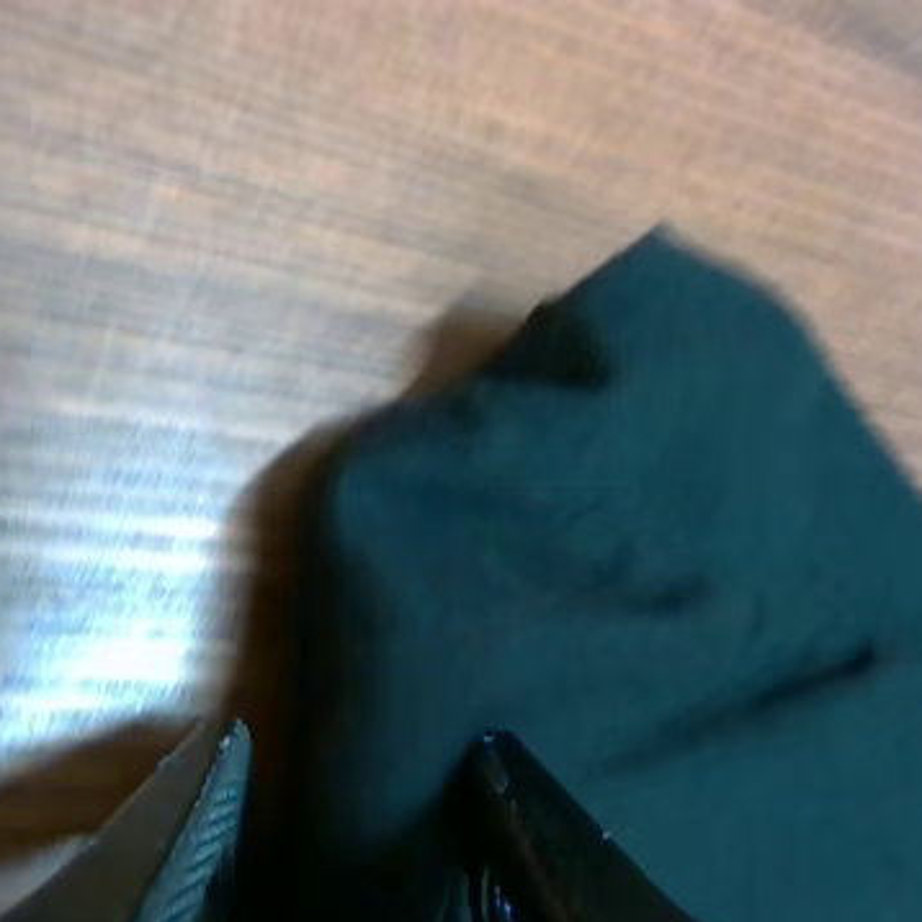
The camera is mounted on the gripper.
Approach-axis distance from fingertips to the black garment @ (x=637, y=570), please. Measure in mm. Tell me briefly.
=> 44mm from the fingertips.
Does aligning the hand with the black garment involve moving right?
=> yes
